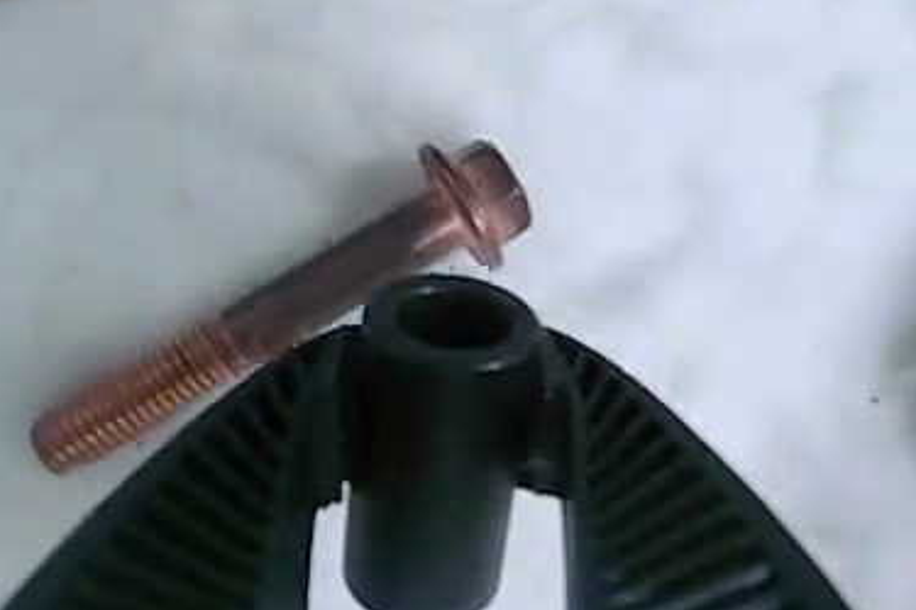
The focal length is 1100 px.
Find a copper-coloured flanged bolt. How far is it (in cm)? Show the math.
Location: (470, 208)
Endpoints: (82, 390), (517, 178)
Apparent span = √((517 - 82)² + (390 - 178)²) = 484 px
Physical span ≈ 6.5 cm
Distance = focal length · physical span / apparent span = 1100 · 6.5 / 484 = 14.8 cm
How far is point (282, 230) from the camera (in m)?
0.160
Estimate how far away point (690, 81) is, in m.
0.176
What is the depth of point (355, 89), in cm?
16.6
